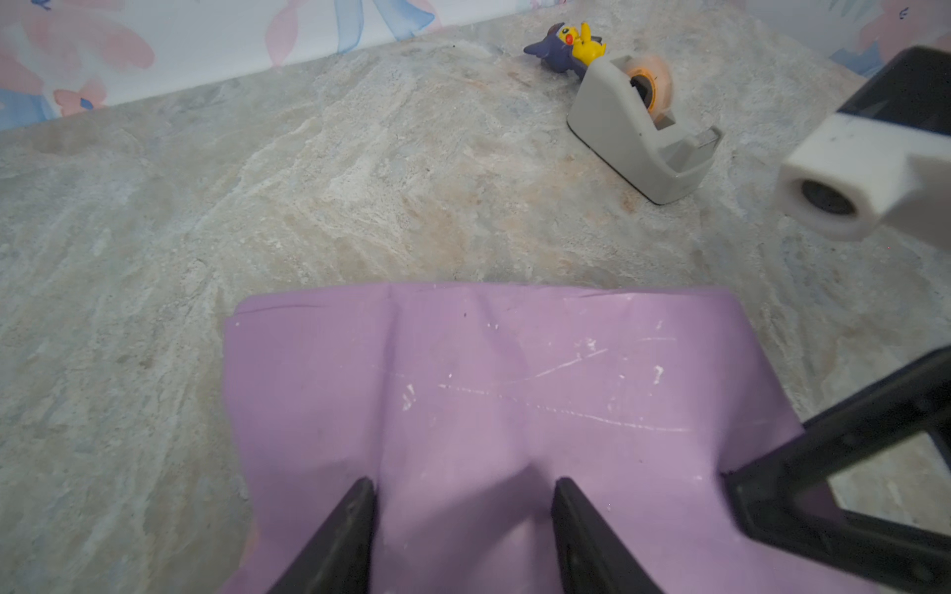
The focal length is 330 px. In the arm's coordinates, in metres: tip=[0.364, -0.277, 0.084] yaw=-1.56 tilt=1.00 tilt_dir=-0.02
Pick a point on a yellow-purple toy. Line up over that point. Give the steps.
Yellow-purple toy: at (572, 44)
Where the gripper would land: (465, 497)
Gap right in the picture ≈ 0.109 m
Gap up in the picture ≈ 0.362 m
Picture right, in the arm's axes = (cos(yaw), sin(yaw)) = (cos(-1.56), sin(-1.56)) = (0.011, -1.000)
Picture up, in the arm's axes = (-sin(yaw), cos(yaw)) = (1.000, 0.011)
Move = gap right · picture right + gap up · picture up = 0.109 · (0.011, -1.000) + 0.362 · (1.000, 0.011) = (0.363, -0.105) m
Goal = tip + move = (0.364, -0.277) + (0.363, -0.105) = (0.727, -0.382) m
Distance to move = √(0.363² + (-0.105)²) = 0.378 m
Lined up already (within 0.02 m)? 0.378 ≥ 0.02, so no
